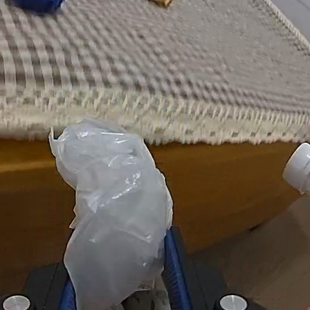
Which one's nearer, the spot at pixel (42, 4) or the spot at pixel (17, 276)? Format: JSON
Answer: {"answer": "spot at pixel (42, 4)"}
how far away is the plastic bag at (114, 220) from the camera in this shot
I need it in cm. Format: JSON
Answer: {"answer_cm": 9.5}
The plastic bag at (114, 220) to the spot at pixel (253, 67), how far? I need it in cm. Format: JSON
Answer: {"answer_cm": 39.7}
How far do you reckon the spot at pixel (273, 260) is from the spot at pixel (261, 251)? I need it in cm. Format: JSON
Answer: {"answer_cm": 4.7}
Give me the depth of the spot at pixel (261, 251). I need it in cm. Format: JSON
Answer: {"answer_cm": 91.7}
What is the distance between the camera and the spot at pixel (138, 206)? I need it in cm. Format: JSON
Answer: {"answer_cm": 10.2}
